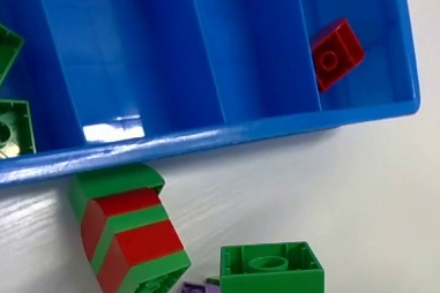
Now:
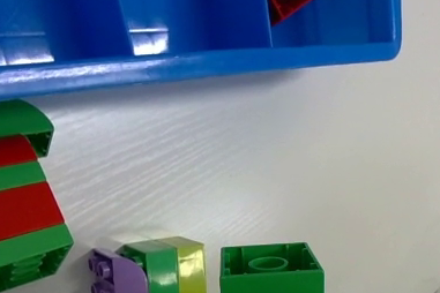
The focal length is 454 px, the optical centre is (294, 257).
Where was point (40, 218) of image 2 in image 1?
[166, 246]
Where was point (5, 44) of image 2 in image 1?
[126, 124]
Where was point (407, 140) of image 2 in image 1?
[428, 182]
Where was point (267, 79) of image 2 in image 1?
[311, 138]
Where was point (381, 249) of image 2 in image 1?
[415, 279]
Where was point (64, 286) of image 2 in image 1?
out of view
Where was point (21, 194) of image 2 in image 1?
[153, 229]
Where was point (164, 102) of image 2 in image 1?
[234, 160]
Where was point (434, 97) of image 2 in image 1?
out of view
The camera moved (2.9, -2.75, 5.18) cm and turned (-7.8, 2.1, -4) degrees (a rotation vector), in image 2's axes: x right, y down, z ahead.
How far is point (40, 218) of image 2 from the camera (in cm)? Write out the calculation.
Match in image 1: (166, 246)
Lens distortion: small
Corrected for the turn = (166, 246) rotated by (7.8, -2.1, 4) degrees = (149, 173)
Disparity in x = 149 - 40 = 109 px
Pixels from centre = 149 - 294 = -145 px
Depth = (focal length × move right - pixels from centre × move ahead) / disparity = (454 × 2.9 - (-145) × 5.18) / 109 = (1316.6 - (-751.1)) / 109 = 2067.7 / 109 = 19.0 cm
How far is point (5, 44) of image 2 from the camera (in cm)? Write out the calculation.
Match in image 1: (126, 124)
Lens distortion: small
Corrected for the turn = (126, 124) rotated by (7.8, -2.1, 4) degrees = (110, 38)
Disparity in x = 110 - 5 = 105 px
Pixels from centre = 110 - 294 = -184 px
Depth = (focal length × move right - pixels from centre × move ahead) / disparity = (454 × 2.9 - (-184) × 5.18) / 105 = (1316.6 - (-953.12)) / 105 = 2269.72 / 105 = 21.6 cm
